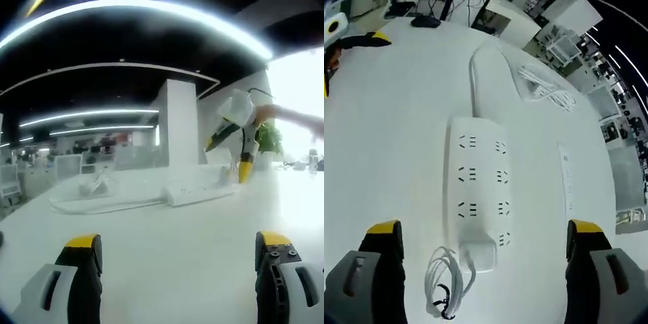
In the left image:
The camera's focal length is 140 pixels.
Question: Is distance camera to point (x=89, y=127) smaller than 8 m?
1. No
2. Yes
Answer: 2

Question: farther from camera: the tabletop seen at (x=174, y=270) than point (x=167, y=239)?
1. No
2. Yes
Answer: 1

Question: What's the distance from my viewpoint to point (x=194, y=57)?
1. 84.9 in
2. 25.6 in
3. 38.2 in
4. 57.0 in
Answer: 1

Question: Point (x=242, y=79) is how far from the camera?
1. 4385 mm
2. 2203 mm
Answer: 2

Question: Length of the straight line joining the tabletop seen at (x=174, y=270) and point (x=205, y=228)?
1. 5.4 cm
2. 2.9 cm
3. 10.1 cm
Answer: 3

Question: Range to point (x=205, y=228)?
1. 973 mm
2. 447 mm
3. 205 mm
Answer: 3

